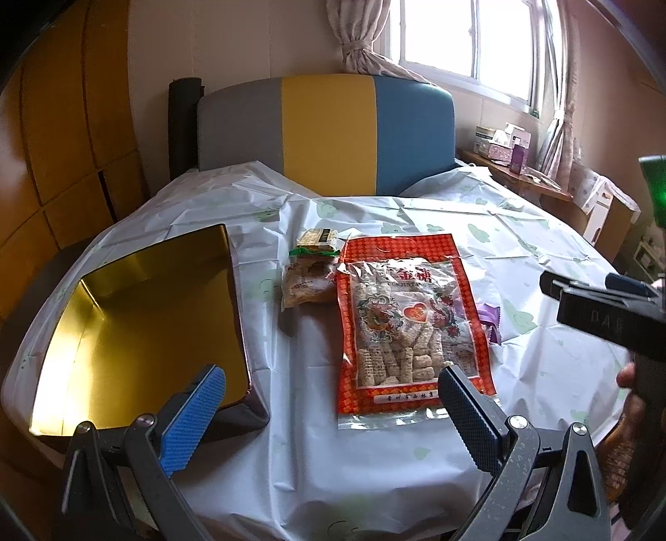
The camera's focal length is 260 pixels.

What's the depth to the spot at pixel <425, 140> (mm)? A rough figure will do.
868 millimetres.

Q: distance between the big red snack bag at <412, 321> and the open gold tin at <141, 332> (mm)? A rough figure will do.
302 millimetres.

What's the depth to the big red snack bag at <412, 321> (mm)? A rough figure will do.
220 millimetres.

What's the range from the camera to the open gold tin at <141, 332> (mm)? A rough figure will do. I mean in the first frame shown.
244 millimetres.

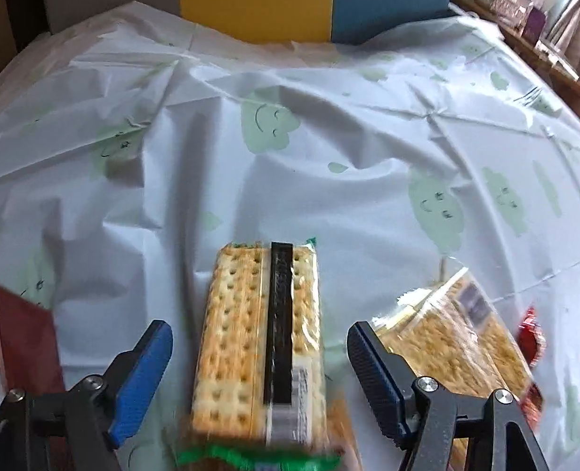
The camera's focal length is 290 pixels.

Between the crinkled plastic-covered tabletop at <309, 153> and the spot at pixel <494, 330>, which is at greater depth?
The crinkled plastic-covered tabletop at <309, 153>.

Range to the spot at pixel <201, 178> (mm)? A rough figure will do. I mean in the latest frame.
156 millimetres.

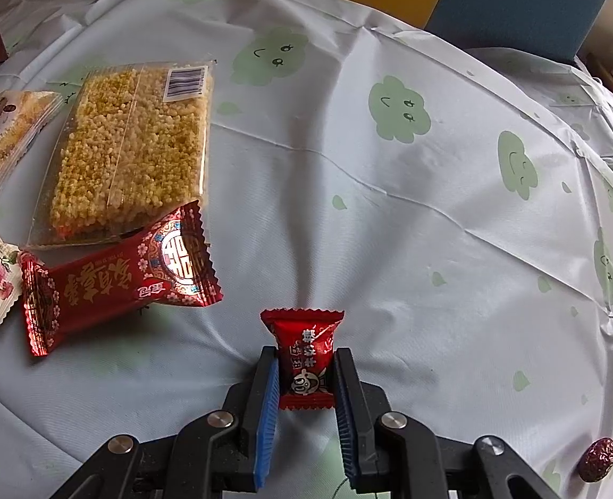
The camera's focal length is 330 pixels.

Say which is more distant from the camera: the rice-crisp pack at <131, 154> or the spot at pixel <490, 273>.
The spot at pixel <490, 273>.

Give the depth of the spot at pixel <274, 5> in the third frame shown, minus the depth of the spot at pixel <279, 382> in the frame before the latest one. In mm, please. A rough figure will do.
118 millimetres.

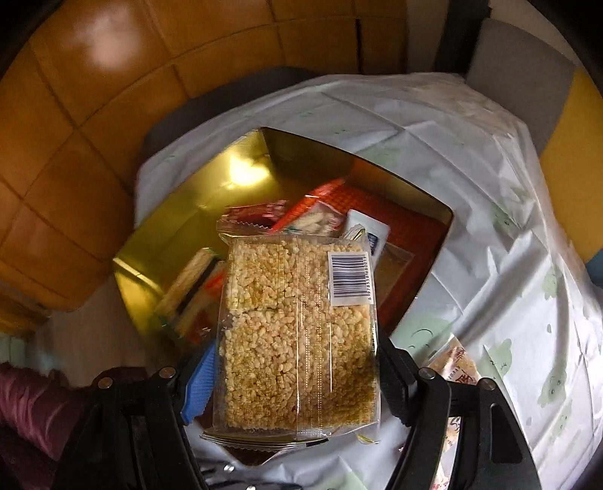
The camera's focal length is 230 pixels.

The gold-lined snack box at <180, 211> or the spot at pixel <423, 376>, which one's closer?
The spot at pixel <423, 376>.

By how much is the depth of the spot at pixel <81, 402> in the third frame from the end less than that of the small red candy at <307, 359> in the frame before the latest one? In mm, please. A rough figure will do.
53 millimetres.

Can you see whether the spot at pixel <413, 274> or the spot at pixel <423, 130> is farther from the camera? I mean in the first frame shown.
The spot at pixel <423, 130>.

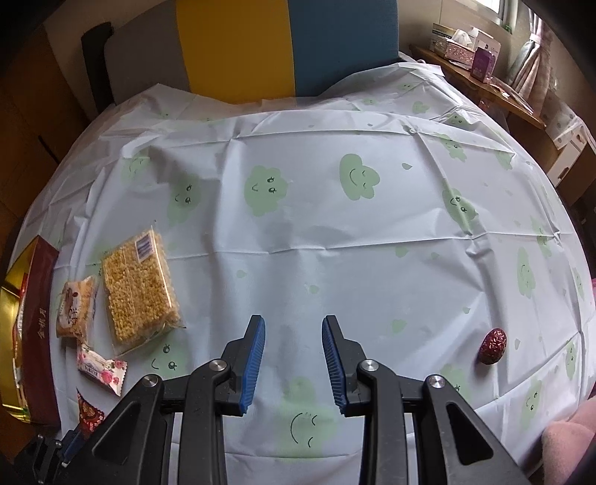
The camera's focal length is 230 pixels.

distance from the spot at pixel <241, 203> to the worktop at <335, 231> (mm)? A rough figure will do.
92 millimetres.

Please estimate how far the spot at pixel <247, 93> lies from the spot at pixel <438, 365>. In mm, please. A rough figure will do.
850 millimetres.

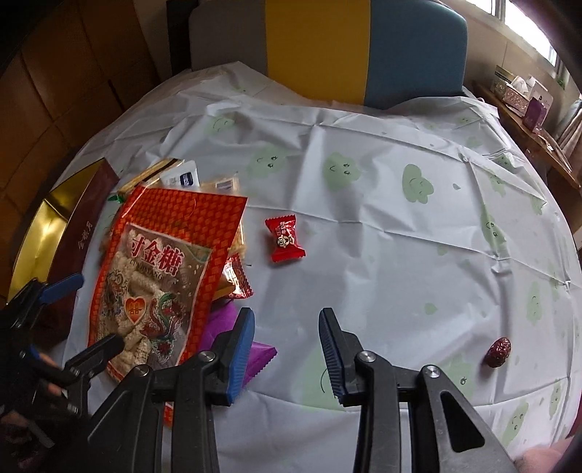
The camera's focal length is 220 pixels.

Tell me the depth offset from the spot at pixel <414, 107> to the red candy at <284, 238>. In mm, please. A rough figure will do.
-342 millimetres.

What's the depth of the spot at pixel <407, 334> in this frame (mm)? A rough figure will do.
154 millimetres.

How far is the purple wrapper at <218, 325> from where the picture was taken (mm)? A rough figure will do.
146 millimetres.

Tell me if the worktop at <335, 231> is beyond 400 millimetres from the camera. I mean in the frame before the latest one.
No.

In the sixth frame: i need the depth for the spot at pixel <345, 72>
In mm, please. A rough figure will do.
566 millimetres.

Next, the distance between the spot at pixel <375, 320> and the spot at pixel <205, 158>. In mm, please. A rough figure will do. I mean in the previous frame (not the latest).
249 millimetres.

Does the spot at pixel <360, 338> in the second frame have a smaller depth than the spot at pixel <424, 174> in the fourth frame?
Yes.

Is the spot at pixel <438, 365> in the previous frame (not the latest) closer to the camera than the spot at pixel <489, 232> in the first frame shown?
Yes.

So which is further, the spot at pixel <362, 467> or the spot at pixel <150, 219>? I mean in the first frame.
The spot at pixel <150, 219>.

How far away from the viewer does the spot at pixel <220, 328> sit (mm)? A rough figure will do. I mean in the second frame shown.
103 millimetres.

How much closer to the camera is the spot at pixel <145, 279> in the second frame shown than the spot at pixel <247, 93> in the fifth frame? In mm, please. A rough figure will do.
484 millimetres.

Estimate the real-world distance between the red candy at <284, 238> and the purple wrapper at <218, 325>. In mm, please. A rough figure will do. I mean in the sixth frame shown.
90 millimetres.

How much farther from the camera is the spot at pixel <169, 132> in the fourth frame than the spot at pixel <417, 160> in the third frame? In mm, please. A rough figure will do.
322 millimetres.

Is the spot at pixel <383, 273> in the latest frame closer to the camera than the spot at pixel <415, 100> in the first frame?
Yes.

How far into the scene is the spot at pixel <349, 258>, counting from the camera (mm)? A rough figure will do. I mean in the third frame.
136 millimetres.

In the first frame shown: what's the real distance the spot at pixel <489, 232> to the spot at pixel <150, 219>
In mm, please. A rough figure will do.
738 millimetres.

